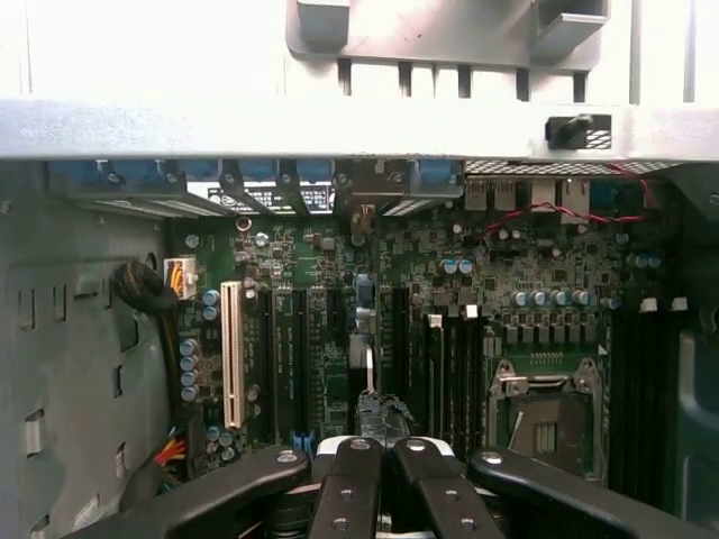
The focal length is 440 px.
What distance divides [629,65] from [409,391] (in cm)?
26.9

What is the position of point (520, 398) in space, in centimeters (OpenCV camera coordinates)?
(10.4, 7.9, 28.2)

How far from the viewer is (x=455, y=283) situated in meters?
0.28

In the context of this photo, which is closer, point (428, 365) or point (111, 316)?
point (111, 316)

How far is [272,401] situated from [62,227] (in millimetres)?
152

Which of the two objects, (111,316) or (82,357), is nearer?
(82,357)

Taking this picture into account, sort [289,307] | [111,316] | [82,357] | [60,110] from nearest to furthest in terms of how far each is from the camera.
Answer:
[60,110], [82,357], [111,316], [289,307]

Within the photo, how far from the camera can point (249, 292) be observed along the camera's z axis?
261 mm

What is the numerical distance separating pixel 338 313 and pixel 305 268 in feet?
0.11

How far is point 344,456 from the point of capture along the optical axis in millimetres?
103

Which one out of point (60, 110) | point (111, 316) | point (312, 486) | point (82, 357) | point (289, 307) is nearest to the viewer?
point (312, 486)

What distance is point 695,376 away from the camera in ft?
0.93

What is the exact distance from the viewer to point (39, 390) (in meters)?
0.15

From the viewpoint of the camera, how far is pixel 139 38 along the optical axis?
27.5cm

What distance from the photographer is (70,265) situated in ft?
0.56

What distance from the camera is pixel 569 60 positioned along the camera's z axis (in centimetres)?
29.4

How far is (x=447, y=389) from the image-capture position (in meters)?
0.28

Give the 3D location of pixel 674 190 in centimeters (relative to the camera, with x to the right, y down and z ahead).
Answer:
(20.4, -5.4, 28.2)

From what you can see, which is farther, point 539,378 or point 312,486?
point 539,378

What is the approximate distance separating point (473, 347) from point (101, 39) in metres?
0.30

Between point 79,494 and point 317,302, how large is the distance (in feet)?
0.49

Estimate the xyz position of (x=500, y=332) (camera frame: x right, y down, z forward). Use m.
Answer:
(0.090, 0.037, 0.281)

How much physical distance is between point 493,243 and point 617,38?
6.84 inches
